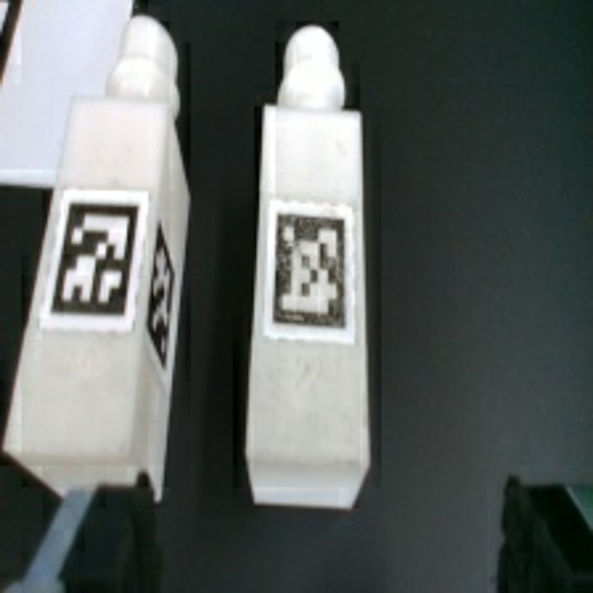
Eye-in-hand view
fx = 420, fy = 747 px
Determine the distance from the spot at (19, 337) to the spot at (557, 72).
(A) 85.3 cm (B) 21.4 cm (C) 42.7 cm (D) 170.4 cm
B
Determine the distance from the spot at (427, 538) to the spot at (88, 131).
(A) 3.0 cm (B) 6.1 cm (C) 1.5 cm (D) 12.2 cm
D
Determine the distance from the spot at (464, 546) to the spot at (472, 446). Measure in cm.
1.8 cm
